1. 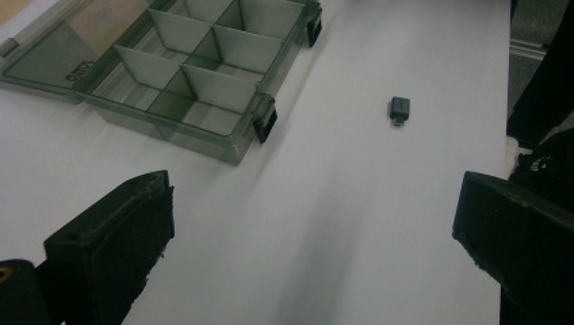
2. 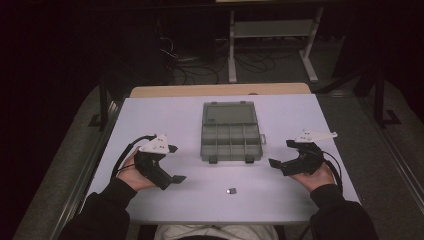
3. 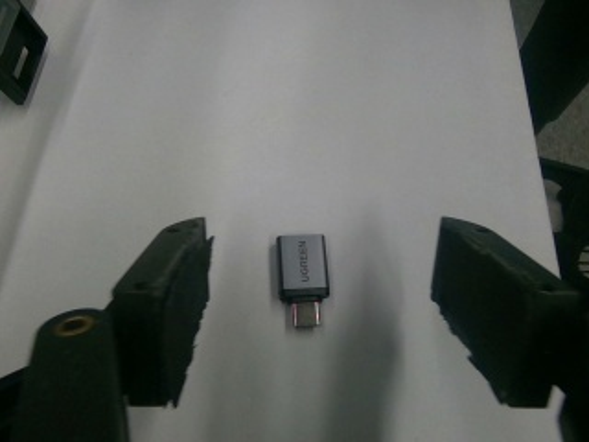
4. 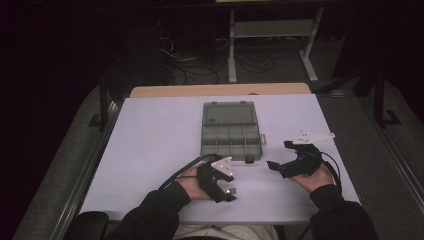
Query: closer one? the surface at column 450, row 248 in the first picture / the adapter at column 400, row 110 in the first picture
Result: the surface at column 450, row 248 in the first picture
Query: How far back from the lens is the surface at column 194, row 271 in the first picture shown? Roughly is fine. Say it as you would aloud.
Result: eight inches
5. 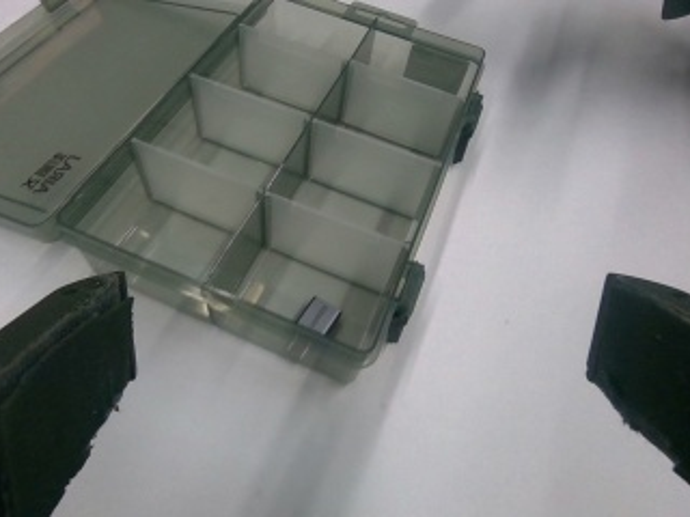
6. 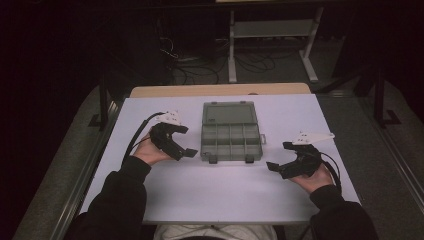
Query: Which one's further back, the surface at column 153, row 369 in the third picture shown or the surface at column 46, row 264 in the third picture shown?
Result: the surface at column 46, row 264 in the third picture shown
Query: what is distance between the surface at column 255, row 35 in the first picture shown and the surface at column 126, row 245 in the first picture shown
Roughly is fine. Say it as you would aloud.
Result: eight inches
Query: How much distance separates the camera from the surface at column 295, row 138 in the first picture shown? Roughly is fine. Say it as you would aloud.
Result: nine inches
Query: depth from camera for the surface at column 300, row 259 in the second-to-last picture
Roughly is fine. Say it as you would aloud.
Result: nine inches
